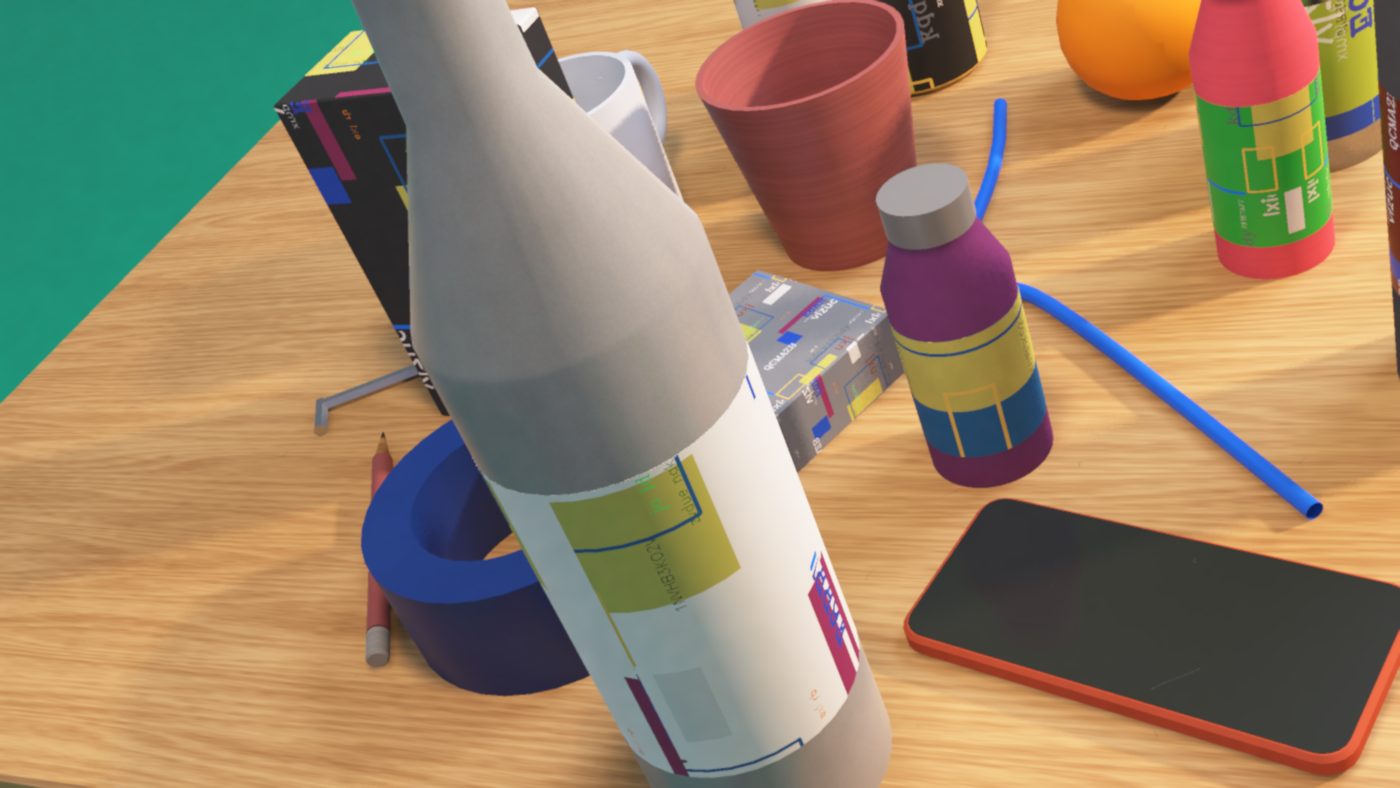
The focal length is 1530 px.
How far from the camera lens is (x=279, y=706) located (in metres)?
0.572

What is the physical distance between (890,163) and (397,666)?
0.288 meters

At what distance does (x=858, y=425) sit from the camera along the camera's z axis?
1.941ft

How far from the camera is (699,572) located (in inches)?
15.08

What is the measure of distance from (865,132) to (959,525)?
7.22 inches

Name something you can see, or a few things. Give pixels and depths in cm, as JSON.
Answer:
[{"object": "hex key", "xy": [359, 395], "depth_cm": 72.1}, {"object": "cup", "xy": [820, 136], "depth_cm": 62.5}]

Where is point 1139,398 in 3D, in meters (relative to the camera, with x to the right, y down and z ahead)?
(0.158, 0.002, 0.553)

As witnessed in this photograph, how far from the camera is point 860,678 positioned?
445mm

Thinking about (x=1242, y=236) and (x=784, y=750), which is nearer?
(x=784, y=750)

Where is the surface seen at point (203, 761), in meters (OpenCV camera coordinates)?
(-0.182, 0.135, 0.562)

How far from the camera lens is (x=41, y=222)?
10.849 feet

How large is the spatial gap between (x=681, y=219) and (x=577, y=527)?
0.079 m

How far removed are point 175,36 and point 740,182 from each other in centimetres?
365.0

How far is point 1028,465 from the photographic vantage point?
53.9 cm

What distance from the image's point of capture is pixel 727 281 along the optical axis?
0.701 metres

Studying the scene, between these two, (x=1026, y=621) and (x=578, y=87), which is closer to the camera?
(x=1026, y=621)

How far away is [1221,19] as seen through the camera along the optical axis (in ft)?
1.732

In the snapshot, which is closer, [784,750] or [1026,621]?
[784,750]
